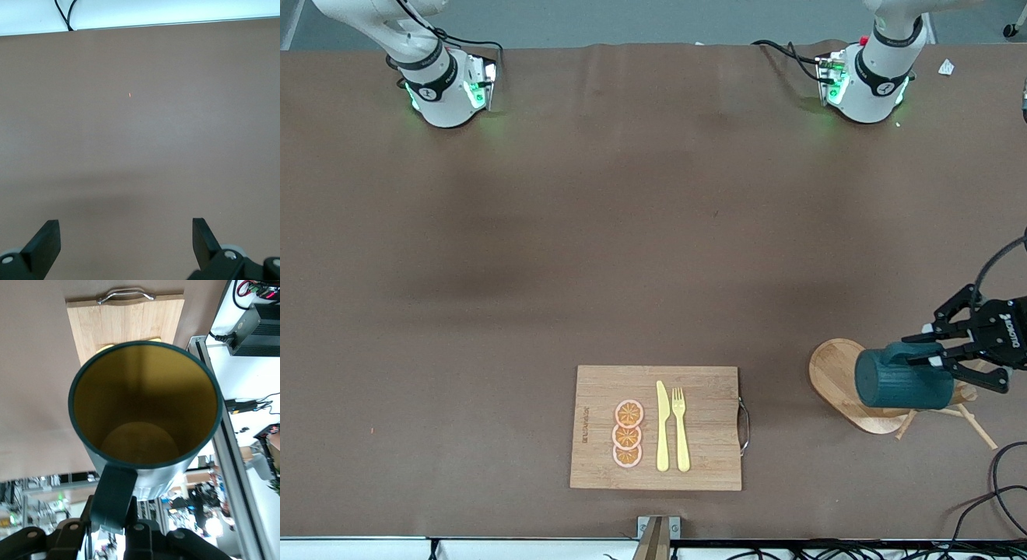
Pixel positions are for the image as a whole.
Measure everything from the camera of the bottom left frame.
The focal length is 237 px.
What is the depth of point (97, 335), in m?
0.537
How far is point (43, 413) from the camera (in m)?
0.859
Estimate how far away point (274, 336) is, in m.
0.564
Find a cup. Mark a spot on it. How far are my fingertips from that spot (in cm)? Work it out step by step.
Where the fingertips would meet: pixel (112, 518), depth ≈ 16.4 cm
Cup: pixel (143, 395), depth ≈ 19.4 cm
Forward = object depth - fingertip depth = 19.4 - 16.4 = 3.0 cm
Right of the fingertips ≈ 2.4 cm
Down from the fingertips ≈ -9.0 cm
Straight-line distance = √(forward² + right² + down²) = √(3.0² + 2.4² + (-9.0)²) = 9.8 cm
